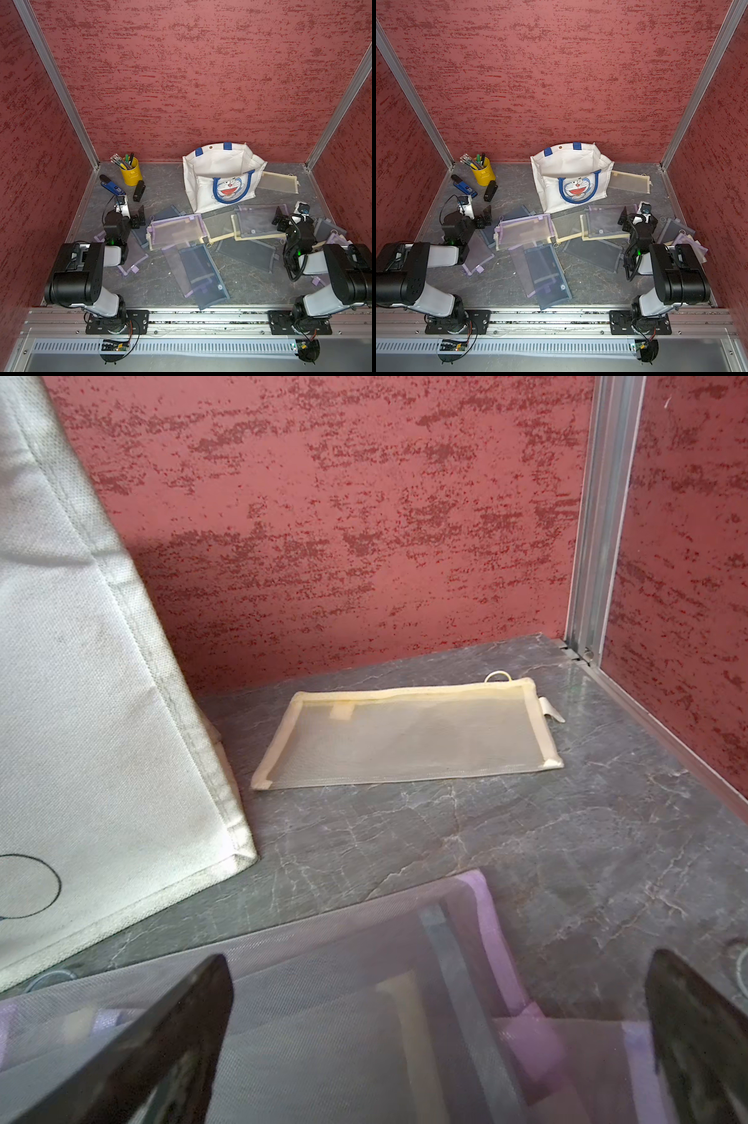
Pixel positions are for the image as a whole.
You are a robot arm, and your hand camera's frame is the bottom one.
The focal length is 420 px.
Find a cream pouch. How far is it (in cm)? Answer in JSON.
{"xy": [407, 735], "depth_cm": 34.7}
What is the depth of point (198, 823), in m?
0.25
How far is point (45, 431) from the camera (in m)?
0.15
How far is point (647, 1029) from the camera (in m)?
0.18
